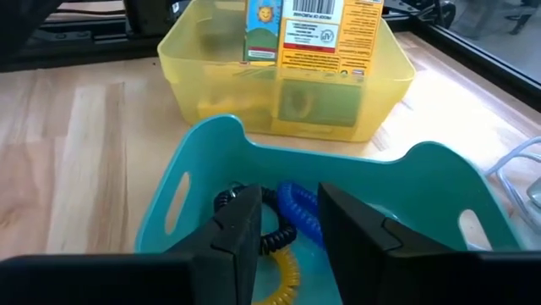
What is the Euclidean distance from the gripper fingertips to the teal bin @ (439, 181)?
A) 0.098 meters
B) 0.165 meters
A
